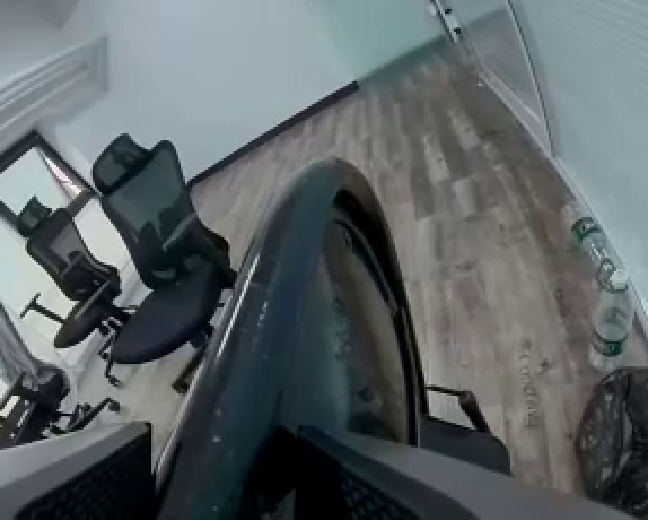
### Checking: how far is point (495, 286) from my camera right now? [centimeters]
Around 114.5cm.

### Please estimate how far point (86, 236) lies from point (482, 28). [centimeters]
Around 336.5cm.

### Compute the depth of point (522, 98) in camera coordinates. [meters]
Around 1.433m.

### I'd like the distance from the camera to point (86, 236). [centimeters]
Around 271.7cm.

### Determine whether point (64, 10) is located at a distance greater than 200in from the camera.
No.

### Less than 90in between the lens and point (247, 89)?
No.

